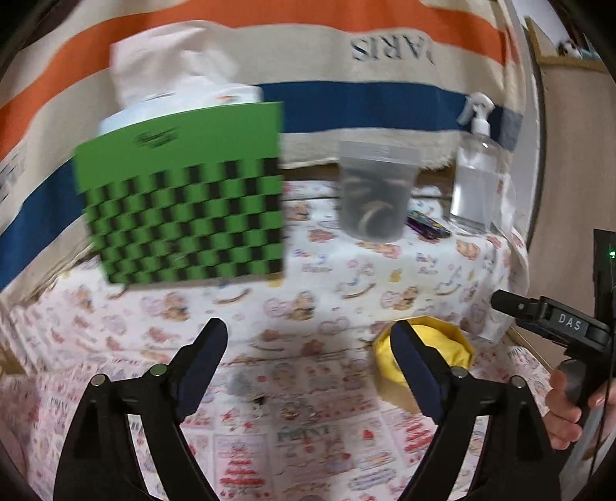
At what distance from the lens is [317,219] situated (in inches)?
11.88

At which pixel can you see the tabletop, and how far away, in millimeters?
(269,454), 161 millimeters

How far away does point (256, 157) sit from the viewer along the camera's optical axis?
14.6 cm

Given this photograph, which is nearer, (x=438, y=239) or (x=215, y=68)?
(x=215, y=68)

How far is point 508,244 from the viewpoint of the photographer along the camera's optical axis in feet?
0.866

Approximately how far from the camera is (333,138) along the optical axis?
26.8 cm

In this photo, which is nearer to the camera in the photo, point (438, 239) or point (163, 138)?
point (163, 138)

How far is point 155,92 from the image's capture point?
15.6 centimetres

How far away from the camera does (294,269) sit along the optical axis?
0.219 metres

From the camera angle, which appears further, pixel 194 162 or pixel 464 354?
pixel 464 354

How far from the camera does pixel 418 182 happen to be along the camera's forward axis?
1.107 feet

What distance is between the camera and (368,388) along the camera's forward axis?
235mm

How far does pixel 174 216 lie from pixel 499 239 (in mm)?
398

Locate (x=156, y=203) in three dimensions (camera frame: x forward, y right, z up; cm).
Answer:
(14.3, -10.9, 3.9)

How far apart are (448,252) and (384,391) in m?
0.174

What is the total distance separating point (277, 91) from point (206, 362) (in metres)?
0.267

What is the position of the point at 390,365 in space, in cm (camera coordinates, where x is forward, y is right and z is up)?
(22.7, 9.1, -11.7)

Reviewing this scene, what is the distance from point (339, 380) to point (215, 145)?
0.853 ft
